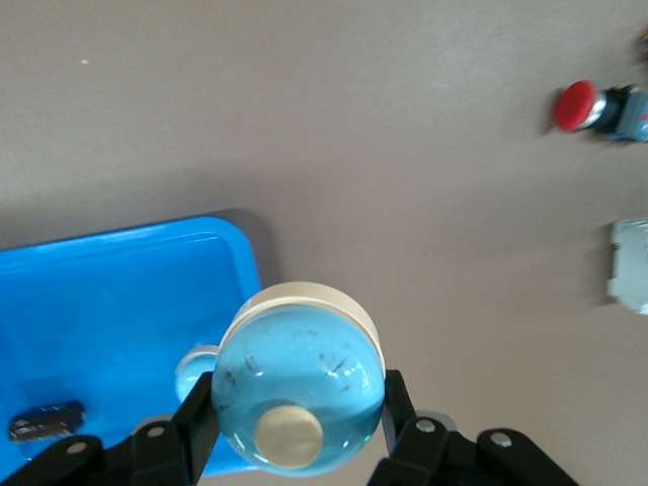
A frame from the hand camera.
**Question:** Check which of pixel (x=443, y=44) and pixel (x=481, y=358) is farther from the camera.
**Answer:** Pixel (x=481, y=358)

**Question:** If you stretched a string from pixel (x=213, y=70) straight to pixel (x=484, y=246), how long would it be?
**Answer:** 28.4 centimetres

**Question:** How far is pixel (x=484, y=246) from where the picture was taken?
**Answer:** 36.2 centimetres

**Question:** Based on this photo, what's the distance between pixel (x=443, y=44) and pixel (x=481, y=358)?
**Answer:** 29.6 centimetres

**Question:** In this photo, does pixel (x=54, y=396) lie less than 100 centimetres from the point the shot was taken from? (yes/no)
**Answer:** Yes

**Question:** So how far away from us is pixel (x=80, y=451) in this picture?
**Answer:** 10.1 centimetres

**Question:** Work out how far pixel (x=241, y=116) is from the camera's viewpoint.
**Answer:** 33.2 centimetres

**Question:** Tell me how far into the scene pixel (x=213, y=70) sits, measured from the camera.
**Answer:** 32.2 centimetres

